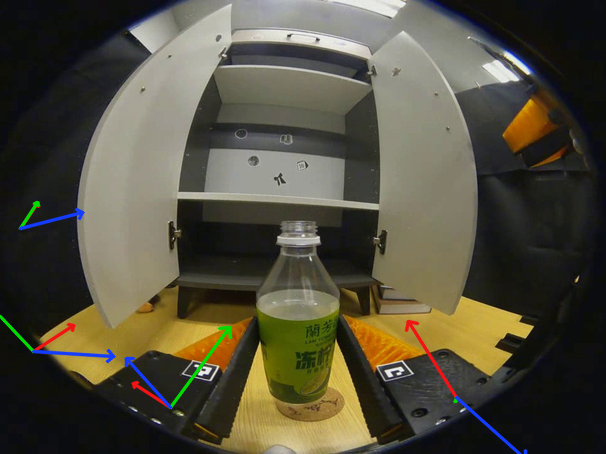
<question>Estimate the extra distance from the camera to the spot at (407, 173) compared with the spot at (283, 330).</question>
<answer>I'd say 0.246 meters.</answer>
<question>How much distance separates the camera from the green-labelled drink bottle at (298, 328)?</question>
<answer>The camera is 0.104 meters from the green-labelled drink bottle at (298, 328).</answer>
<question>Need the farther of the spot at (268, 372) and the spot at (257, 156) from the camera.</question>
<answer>I think the spot at (257, 156).</answer>
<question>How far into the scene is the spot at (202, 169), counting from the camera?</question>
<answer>About 0.538 meters from the camera.</answer>
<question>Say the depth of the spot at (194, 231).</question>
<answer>Somewhere near 0.483 meters.</answer>
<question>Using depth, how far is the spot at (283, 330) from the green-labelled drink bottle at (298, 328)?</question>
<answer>Just about 0.009 meters.</answer>
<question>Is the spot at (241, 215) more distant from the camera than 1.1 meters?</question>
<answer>no</answer>
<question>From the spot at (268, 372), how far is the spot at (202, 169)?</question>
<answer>I'd say 0.602 meters.</answer>
